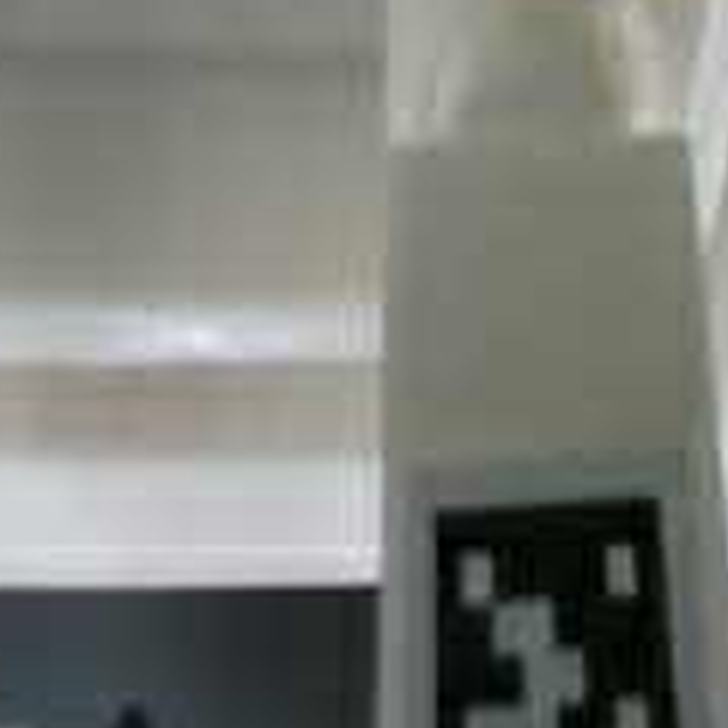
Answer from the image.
1. From the camera, how far is the leg seen at (549, 354)? [centimetres]
approximately 8.2 cm
2. farther from camera: pixel (500, 233) or pixel (57, 409)?
pixel (57, 409)
3. Could you estimate how far pixel (524, 603) is from the camera? [centimetres]
approximately 7.8 cm
4. Checking: how far is pixel (191, 203) from my camera right now? [centimetres]
approximately 12.8 cm
5. depth of pixel (464, 306)
[centimetres]
approximately 8.4 cm
6. Give me the range from the camera to pixel (136, 482). [centimetres]
approximately 13.8 cm
